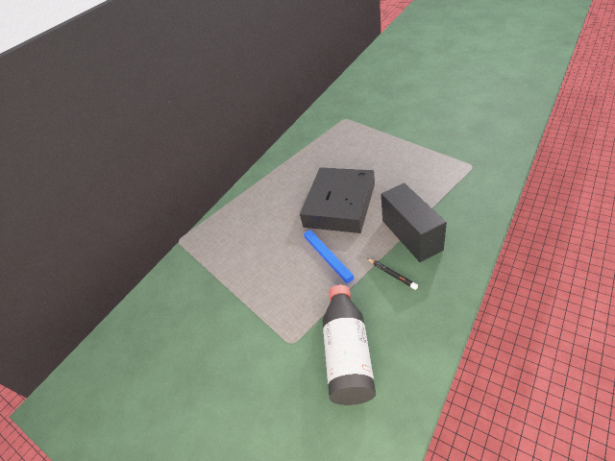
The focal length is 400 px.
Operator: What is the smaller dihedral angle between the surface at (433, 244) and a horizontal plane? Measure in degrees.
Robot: 90°
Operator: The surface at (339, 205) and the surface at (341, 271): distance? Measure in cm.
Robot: 12.6 centimeters
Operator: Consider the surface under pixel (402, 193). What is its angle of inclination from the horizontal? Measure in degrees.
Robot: 0°
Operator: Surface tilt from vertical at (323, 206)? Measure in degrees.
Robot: 89°
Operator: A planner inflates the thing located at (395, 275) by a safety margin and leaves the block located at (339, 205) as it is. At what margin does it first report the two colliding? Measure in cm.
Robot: 5.8 centimeters
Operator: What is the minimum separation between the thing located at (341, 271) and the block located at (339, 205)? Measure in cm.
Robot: 1.3 centimeters
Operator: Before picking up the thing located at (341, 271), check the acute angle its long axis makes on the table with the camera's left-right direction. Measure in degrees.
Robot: 58°
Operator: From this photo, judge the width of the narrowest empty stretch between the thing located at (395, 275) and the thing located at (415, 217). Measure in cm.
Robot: 3.8 centimeters
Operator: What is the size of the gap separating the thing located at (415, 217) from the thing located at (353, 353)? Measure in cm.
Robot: 12.1 centimeters
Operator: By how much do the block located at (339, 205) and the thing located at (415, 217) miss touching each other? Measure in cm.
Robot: 3.1 centimeters
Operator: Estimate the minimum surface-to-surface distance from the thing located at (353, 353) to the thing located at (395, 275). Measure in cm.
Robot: 7.1 centimeters
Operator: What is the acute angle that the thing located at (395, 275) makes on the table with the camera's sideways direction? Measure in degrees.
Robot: 44°
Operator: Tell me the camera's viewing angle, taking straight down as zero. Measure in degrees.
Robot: 44°
